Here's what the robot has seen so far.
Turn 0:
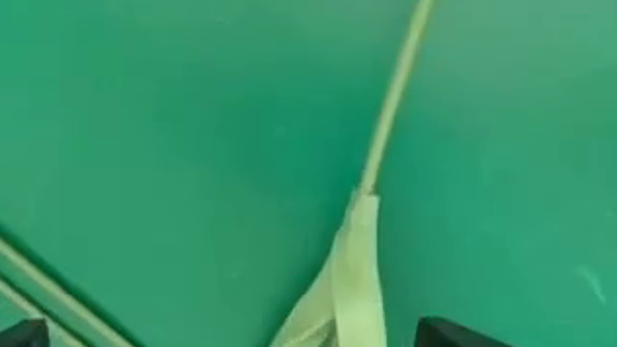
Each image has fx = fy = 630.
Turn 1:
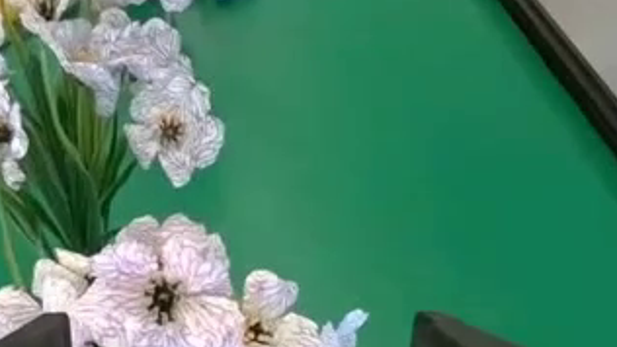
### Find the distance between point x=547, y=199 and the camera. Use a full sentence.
Looking through the camera, point x=547, y=199 is about 0.577 meters away.

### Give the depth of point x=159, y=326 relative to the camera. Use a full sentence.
The distance from the camera to point x=159, y=326 is 0.149 meters.

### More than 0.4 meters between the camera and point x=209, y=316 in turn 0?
No

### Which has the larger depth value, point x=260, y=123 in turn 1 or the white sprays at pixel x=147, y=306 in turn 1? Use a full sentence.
Between point x=260, y=123 in turn 1 and the white sprays at pixel x=147, y=306 in turn 1, the more distant from the lens is point x=260, y=123 in turn 1.

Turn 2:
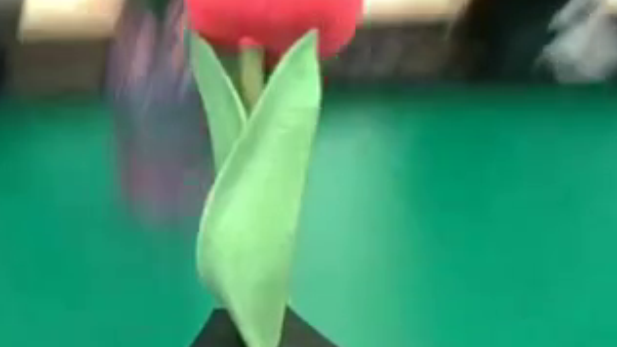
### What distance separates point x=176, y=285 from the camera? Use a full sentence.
Point x=176, y=285 sits 0.342 meters from the camera.

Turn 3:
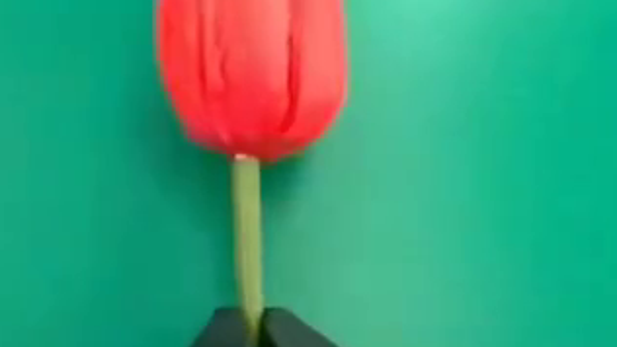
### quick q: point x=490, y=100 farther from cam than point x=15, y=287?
Yes

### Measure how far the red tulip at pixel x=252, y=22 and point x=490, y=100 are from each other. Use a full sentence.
The direct distance between the red tulip at pixel x=252, y=22 and point x=490, y=100 works out to 0.063 meters.

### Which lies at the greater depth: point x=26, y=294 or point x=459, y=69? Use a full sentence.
Of point x=26, y=294 and point x=459, y=69, the more remote from the camera is point x=459, y=69.

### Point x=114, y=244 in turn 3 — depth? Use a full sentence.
Point x=114, y=244 in turn 3 appears at a camera distance of 0.115 meters.

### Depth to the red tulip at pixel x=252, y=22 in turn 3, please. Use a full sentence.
The range from the camera to the red tulip at pixel x=252, y=22 in turn 3 is 0.101 meters.

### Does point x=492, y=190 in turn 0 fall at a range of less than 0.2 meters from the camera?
No

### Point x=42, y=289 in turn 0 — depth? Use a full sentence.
The distance between the lens and point x=42, y=289 in turn 0 is 0.270 meters.

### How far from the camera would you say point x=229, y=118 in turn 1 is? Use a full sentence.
Point x=229, y=118 in turn 1 is at a depth of 0.608 meters.

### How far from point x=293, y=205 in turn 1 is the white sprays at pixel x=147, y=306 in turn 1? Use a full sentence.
The direct distance between the white sprays at pixel x=147, y=306 in turn 1 and point x=293, y=205 in turn 1 works out to 0.406 meters.

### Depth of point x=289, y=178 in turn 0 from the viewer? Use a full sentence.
From the lens, point x=289, y=178 in turn 0 is about 0.261 meters away.

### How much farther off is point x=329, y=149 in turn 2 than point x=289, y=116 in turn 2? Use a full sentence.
Seen from the camera, point x=329, y=149 in turn 2 lies further off than point x=289, y=116 in turn 2 by about 0.328 meters.

